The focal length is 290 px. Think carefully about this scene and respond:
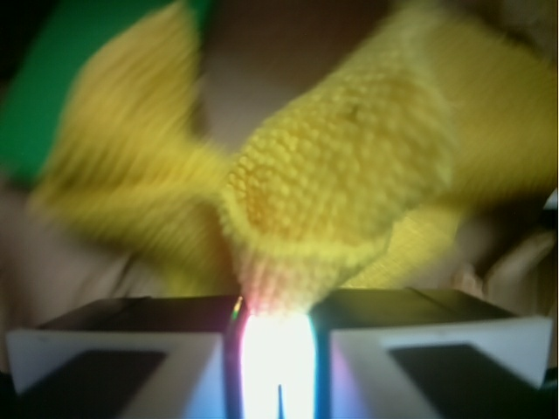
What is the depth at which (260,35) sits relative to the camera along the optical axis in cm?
8.4

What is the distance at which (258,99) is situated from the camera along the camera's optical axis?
88mm

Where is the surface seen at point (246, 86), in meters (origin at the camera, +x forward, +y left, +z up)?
(0.087, 0.006, 0.039)

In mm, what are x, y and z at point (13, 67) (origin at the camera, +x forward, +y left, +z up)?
(63, 61, 36)

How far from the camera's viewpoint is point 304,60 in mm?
88

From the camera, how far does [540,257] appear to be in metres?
0.10

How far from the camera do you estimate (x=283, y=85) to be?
89 millimetres

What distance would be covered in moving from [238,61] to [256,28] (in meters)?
0.01

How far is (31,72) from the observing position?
0.06 meters

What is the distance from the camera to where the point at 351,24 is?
0.278 feet

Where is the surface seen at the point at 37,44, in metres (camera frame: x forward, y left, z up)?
(0.064, 0.056, 0.042)

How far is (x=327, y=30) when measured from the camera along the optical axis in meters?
0.09

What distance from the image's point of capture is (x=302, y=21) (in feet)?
0.28
